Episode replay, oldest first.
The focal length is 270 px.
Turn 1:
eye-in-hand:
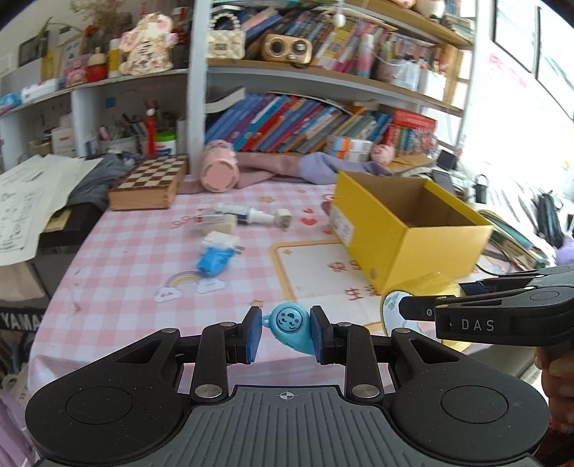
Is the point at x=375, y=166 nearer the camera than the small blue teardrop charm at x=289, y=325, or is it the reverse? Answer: small blue teardrop charm at x=289, y=325
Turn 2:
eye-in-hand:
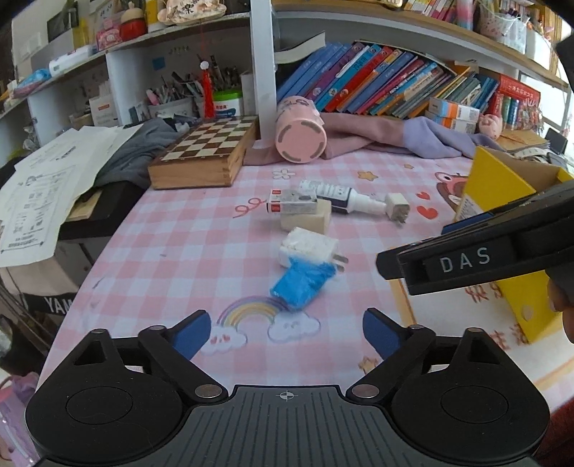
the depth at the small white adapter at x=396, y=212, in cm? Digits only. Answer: 33.0
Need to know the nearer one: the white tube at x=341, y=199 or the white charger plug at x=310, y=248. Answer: white charger plug
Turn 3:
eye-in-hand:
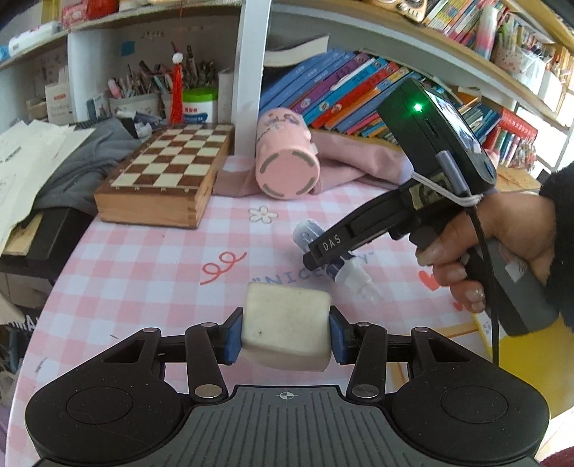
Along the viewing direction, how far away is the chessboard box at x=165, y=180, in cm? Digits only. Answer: 30.7
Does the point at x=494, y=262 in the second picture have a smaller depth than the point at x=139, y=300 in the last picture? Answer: Yep.
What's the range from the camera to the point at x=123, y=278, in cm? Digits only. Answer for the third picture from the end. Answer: 35.3
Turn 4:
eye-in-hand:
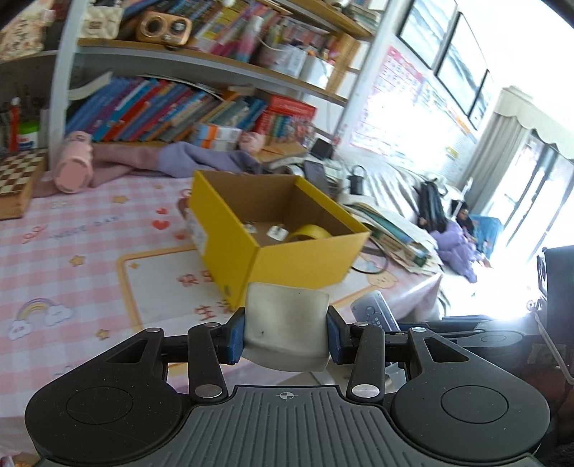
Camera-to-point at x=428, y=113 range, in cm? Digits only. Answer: 173.9
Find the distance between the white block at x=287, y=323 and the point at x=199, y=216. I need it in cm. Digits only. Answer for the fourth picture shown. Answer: 33.7
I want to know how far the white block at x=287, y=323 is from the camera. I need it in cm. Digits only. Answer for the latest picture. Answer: 12.5
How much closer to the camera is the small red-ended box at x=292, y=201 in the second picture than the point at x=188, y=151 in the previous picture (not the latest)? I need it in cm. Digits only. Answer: 8.2
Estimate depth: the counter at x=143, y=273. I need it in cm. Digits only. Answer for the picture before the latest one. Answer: 25.9
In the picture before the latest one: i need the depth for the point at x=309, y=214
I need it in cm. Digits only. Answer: 37.6
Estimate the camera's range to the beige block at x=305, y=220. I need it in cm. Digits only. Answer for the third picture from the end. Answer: 30.5
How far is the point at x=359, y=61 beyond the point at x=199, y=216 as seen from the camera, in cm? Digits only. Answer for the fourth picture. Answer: 44.6
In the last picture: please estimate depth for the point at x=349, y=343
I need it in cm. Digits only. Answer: 9.9
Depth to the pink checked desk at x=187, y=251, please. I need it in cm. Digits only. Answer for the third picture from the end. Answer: 30.6
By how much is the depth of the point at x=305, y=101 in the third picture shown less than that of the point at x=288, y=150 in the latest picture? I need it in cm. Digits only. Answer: 36.5
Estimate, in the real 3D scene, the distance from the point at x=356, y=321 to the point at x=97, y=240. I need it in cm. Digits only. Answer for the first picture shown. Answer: 47.6
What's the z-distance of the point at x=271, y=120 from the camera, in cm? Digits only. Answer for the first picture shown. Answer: 77.4
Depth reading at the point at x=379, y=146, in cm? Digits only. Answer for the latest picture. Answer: 167.2
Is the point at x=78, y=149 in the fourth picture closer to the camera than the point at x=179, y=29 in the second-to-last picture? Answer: Yep.
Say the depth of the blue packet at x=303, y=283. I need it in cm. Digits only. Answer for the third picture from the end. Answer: 23.5
